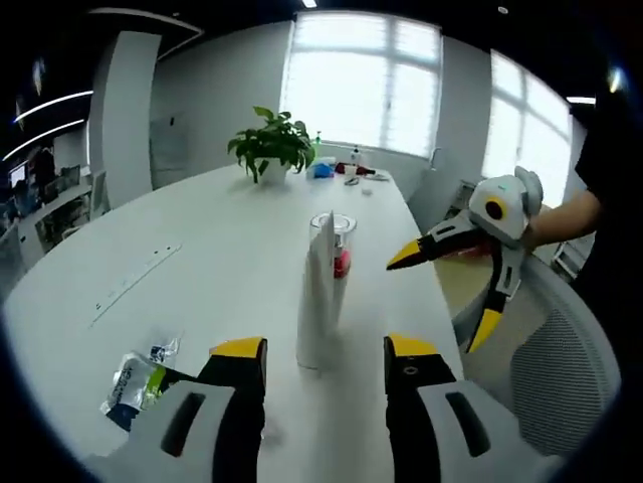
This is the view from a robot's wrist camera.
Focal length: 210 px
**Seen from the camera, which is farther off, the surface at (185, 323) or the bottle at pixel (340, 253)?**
Farther: the surface at (185, 323)

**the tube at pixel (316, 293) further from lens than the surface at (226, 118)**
No.

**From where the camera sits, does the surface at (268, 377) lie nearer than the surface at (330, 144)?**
Yes.

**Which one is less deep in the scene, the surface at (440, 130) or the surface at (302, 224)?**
The surface at (302, 224) is the nearer one.

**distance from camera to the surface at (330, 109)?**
Roughly 202.1 centimeters from the viewpoint.

